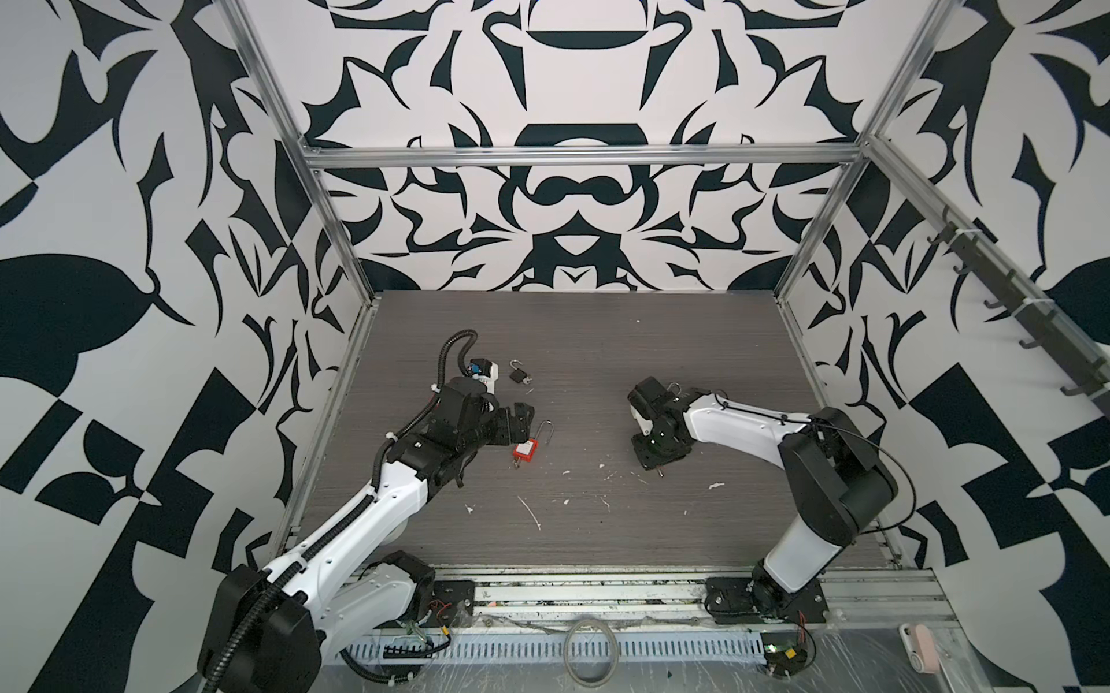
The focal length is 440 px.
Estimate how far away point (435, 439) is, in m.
0.628
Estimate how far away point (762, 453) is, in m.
0.557
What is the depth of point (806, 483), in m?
0.478
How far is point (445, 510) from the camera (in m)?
0.866
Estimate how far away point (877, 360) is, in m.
0.922
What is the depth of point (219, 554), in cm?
72.5
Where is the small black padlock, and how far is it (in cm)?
(518, 375), 106.6 cm
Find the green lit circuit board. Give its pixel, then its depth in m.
(784, 652), 0.715 m
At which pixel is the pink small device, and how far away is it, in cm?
(918, 641), 68.9 cm
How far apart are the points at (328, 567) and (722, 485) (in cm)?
72.9
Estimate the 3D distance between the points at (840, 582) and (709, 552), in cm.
23.3
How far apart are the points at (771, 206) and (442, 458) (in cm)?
98.2
